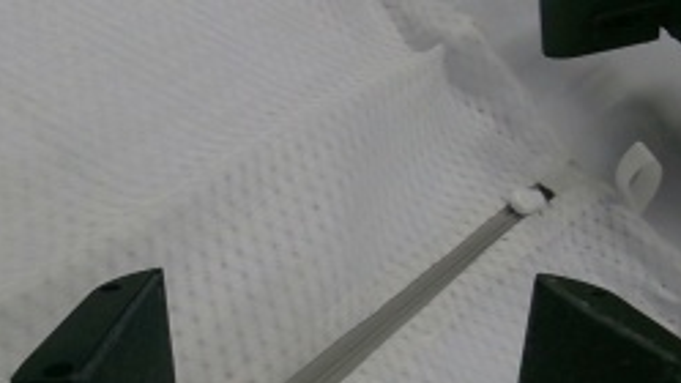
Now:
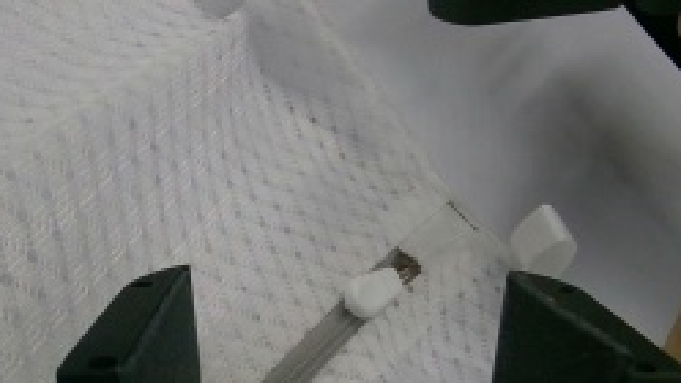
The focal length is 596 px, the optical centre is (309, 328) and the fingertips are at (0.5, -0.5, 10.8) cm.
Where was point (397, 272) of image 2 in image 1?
[541, 192]
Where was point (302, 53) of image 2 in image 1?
[477, 68]
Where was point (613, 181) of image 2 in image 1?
out of view
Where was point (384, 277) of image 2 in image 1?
[534, 194]
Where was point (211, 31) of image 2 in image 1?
[417, 58]
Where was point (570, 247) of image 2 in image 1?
[657, 169]
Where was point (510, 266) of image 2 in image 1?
[614, 198]
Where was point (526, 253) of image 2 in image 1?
[626, 176]
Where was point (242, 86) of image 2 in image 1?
[437, 89]
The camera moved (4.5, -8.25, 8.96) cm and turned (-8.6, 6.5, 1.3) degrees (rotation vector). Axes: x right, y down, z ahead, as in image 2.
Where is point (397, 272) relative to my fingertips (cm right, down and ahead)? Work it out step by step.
Same point in image 1: (541, 192)
Lens distortion: small
Without the rotation = (541, 192) rotated by (8.6, -6.5, -1.3) degrees = (471, 96)
Parallax in y = 96 − 272 = -176 px
Pixels from centre = 96 − 328 = -232 px
Depth = (focal length × move down − pixels from centre × move ahead) ÷ parallax = (596 × (-8.25) − (-232) × 8.96) ÷ (-176) = (-4917 − (-2078.72)) ÷ (-176) = -2838.28 ÷ (-176) = 16.1 cm
Right of the camera = (x − centre x) × depth ÷ focal length = (397 − 309) × 16.1 ÷ 596 = 2.4 cm
Down from the camera = (y − centre y) × depth ÷ focal length = (272 − 328) × 16.1 ÷ 596 = -1.5 cm
Offset = (right, down, depth) − fingertips = (2.4, -1.5, 16.1) − (0.5, -0.5, 10.8) = (1.9, -1.0, 5.3) cm
Between the fingers? no
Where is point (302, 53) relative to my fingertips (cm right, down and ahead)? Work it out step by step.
Same point in image 1: (477, 68)
Lens distortion: small
Without the rotation = (477, 68) rotated by (8.6, -6.5, -1.3) degrees = (409, -42)
Parallax in x = 409 − 302 = 107 px
Pixels from centre = 409 − 309 = 100 px
Depth = (focal length × move right − pixels from centre × move ahead) ÷ parallax = (596 × 4.5 − 100 × 8.96) ÷ 107 = (2682 − 896) ÷ 107 = 1786 ÷ 107 = 16.7 cm
Right of the camera = (x − centre x) × depth ÷ focal length = (302 − 309) × 16.7 ÷ 596 = -0.2 cm
Down from the camera = (y − centre y) × depth ÷ focal length = (53 − 328) × 16.7 ÷ 596 = -7.7 cm
Offset = (right, down, depth) − fingertips = (-0.2, -7.7, 16.7) − (0.5, -0.5, 10.8) = (-0.7, -7.2, 5.9) cm
Between the fingers? no
